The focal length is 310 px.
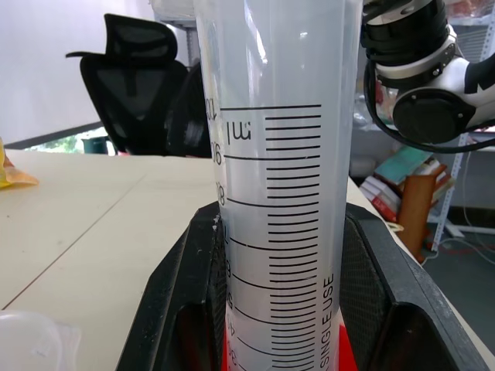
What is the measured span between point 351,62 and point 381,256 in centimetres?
4.3

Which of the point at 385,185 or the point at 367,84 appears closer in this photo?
the point at 367,84

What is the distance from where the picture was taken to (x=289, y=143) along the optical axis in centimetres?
6.5

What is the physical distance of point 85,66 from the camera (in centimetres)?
92.4

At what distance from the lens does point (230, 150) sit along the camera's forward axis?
7.0 centimetres

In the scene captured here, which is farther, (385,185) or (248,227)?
(385,185)

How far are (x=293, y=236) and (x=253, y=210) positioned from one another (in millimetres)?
11

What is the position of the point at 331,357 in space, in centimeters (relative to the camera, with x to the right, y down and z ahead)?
(2.5, 5.2, 9.2)

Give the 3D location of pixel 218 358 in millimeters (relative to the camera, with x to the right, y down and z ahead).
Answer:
(-7, 38, 67)

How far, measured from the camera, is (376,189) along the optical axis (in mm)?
1416

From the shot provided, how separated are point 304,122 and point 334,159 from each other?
1.1cm

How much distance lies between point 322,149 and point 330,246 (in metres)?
0.025

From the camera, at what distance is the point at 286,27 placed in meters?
0.060

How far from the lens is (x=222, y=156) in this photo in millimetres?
73

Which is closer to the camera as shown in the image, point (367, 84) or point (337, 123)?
point (337, 123)

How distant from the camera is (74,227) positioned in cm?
37.4

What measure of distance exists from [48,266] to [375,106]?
0.361 meters

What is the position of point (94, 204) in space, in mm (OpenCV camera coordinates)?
(-225, 24, 438)

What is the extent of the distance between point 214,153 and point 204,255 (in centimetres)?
2.5

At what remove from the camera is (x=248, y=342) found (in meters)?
0.087

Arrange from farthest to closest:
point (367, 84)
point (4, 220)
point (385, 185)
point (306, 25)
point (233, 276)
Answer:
1. point (385, 185)
2. point (4, 220)
3. point (367, 84)
4. point (233, 276)
5. point (306, 25)

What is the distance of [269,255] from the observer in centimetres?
7.4

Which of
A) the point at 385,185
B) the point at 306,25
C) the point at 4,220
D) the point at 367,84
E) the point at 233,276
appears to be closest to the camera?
the point at 306,25
